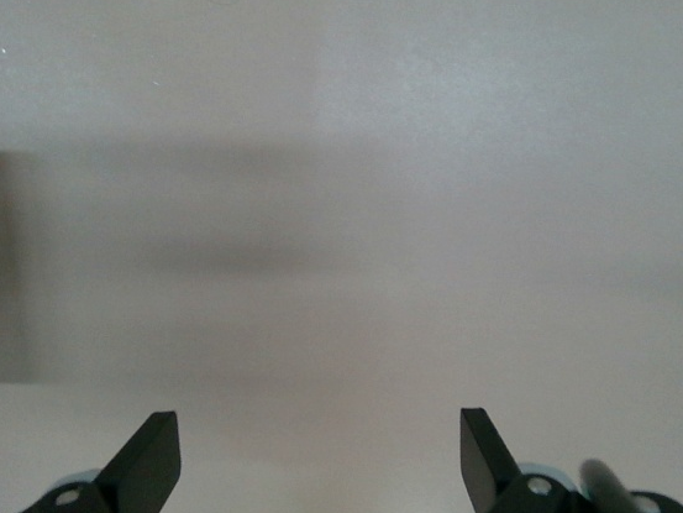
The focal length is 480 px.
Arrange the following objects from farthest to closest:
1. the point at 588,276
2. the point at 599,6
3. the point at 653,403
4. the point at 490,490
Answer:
the point at 653,403 > the point at 588,276 > the point at 599,6 > the point at 490,490

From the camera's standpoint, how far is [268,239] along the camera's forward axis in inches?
19.01

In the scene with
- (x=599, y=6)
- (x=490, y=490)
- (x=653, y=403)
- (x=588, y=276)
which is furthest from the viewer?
(x=653, y=403)

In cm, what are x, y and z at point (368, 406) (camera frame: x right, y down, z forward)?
(3.0, 16.5, 53.1)

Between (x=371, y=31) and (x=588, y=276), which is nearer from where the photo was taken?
(x=371, y=31)

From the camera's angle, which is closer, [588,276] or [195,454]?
[588,276]

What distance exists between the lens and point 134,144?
0.460m

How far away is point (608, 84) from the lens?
0.435 metres

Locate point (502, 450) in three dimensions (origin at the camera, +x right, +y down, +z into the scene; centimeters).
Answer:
(4.1, 4.9, 12.1)

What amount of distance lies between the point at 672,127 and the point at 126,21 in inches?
20.54

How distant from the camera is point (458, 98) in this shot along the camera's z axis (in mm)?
442

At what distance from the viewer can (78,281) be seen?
1.640 ft

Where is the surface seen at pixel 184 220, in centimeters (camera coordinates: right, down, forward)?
(-15.7, -3.6, 48.0)

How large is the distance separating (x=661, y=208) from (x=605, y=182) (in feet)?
0.212

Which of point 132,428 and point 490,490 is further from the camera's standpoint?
point 132,428

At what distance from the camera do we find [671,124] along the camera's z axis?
0.443 m

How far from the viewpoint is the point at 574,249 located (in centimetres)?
47.8

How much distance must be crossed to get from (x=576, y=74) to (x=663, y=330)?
0.937 ft

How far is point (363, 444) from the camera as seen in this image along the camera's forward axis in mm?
545

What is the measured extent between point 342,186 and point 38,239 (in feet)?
1.031

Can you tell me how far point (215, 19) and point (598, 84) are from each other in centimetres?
36.0

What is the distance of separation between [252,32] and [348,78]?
9.7cm

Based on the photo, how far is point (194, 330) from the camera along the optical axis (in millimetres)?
512
